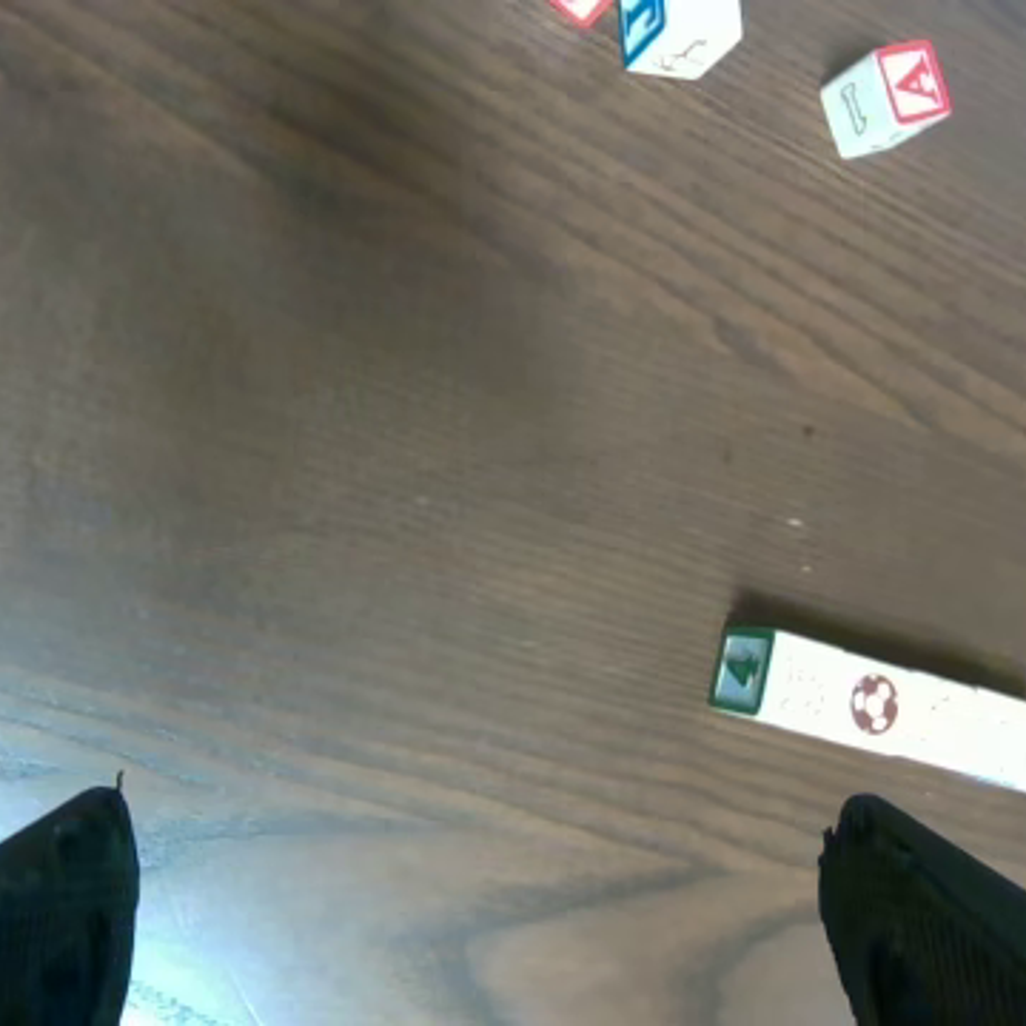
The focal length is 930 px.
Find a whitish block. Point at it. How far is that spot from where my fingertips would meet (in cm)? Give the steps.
Where the fingertips would meet: pixel (473, 843), depth ≈ 9.5 cm
Whitish block: pixel (682, 44), depth ≈ 31.3 cm
Ahead = object depth − fingertip depth = 31.3 − 9.5 = 21.8 cm
Right of the fingertips ≈ 6.9 cm
Down from the fingertips ≈ -19.4 cm
Distance = √(ahead² + right² + down²) = √(21.8² + 6.9² + (-19.4)²) = 30.0 cm
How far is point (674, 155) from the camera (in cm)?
33.6
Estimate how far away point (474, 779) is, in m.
0.293
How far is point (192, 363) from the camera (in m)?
0.272
